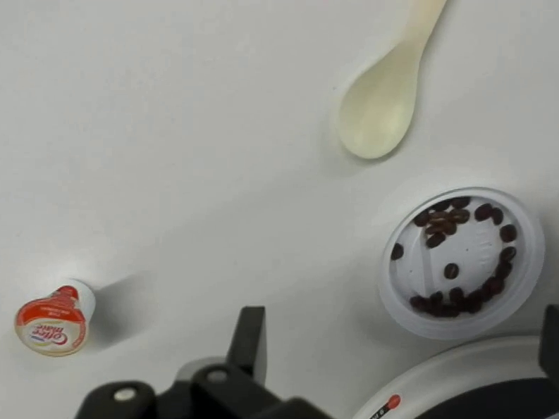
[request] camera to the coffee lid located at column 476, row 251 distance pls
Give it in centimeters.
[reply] 29.2 centimeters
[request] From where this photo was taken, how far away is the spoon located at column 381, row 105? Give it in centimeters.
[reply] 24.6 centimeters
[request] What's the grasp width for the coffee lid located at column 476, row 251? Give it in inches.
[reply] 3.7 inches
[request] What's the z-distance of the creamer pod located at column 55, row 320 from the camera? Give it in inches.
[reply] 10.0 inches
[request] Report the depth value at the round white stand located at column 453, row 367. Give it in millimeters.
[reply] 308 millimeters
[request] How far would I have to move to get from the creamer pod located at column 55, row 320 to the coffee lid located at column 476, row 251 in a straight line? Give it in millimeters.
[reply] 225 millimeters
